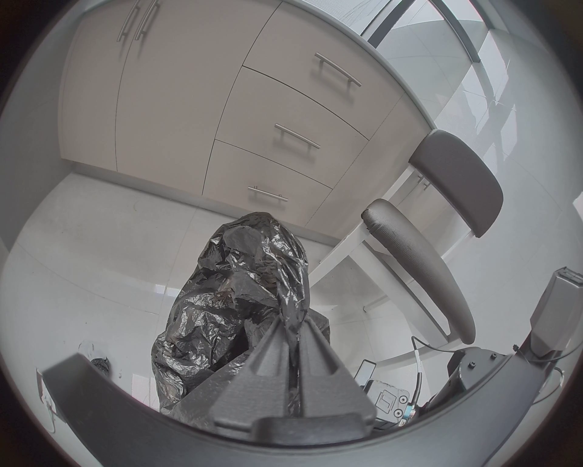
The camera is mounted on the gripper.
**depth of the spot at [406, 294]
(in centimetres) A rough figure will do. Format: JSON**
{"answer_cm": 25}

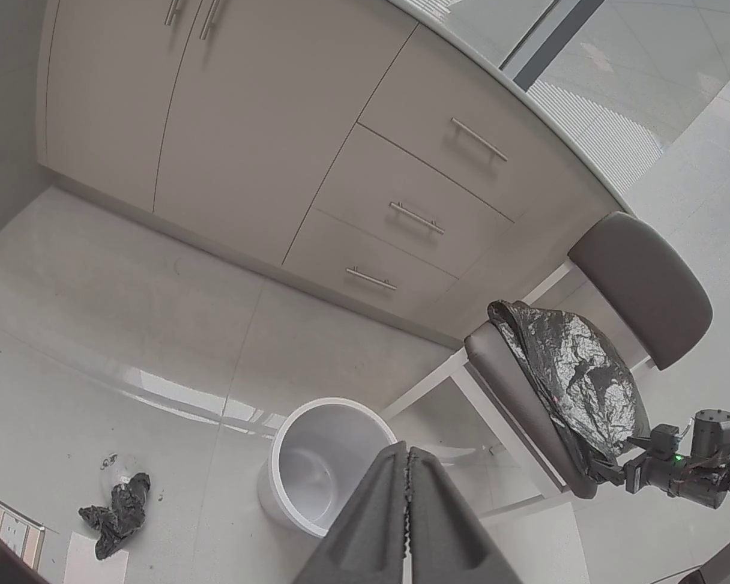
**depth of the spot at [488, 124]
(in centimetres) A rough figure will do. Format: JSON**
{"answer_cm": 54}

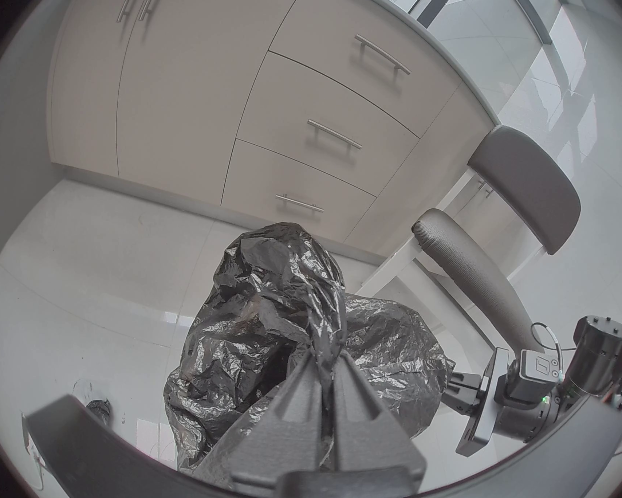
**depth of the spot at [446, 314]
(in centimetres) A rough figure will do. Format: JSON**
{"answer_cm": 25}

